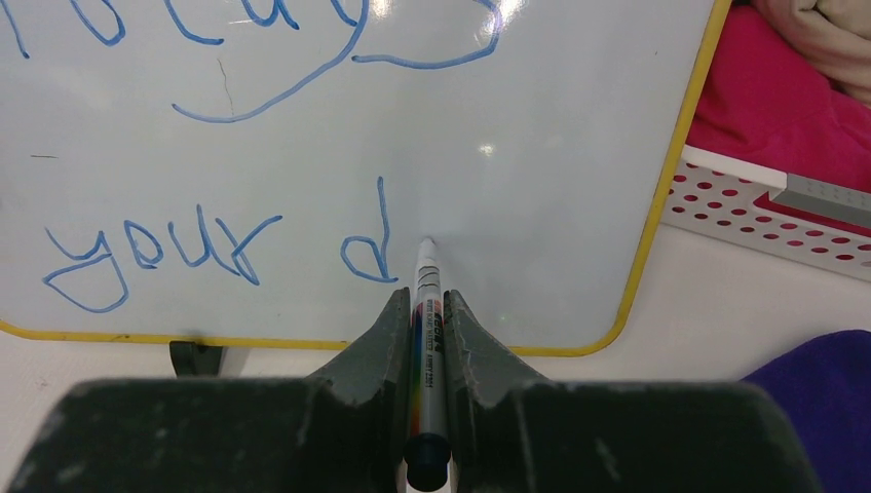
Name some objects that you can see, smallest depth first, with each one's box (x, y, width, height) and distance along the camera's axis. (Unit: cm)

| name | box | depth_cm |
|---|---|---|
| whiteboard with yellow frame | [0, 0, 729, 355] | 20.6 |
| dark blue cloth | [745, 330, 126, 163] | 24.4 |
| white plastic basket | [662, 146, 209, 135] | 26.5 |
| red cloth | [687, 6, 184, 186] | 26.8 |

